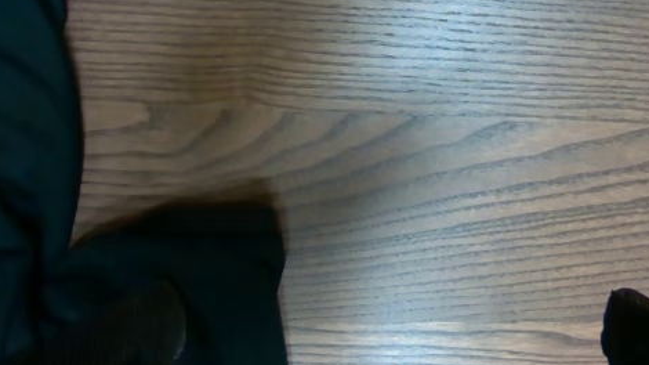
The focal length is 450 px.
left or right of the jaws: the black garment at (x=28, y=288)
left
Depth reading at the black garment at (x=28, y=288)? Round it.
~21 cm
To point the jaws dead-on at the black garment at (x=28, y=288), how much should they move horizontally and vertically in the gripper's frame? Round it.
left by 17 cm; down by 8 cm
